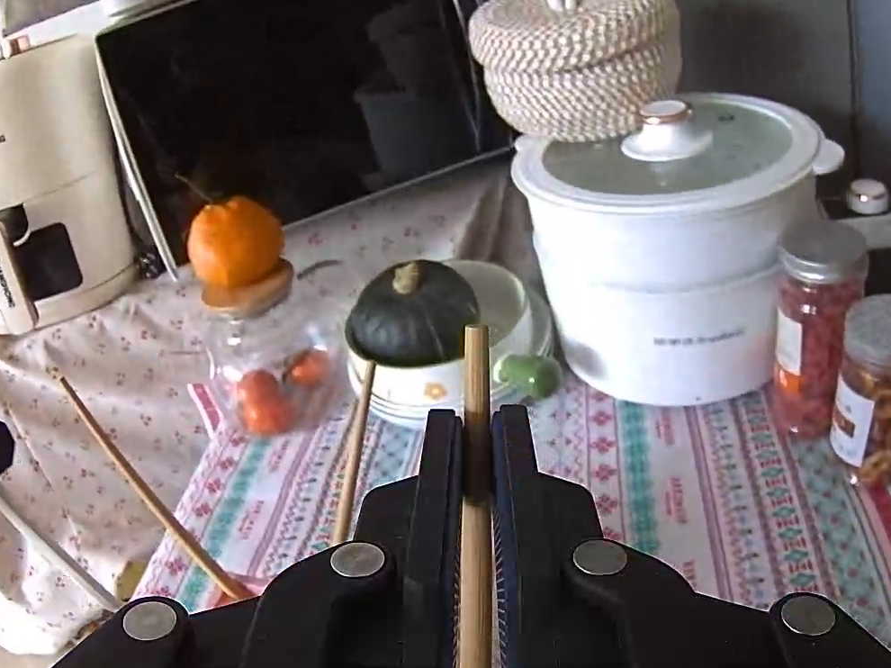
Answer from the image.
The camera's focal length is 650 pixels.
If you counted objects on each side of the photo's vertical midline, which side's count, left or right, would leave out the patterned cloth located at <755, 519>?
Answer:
Left.
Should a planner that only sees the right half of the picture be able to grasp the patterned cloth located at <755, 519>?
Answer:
Yes.
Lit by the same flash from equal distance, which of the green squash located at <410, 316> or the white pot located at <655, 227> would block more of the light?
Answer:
The white pot.
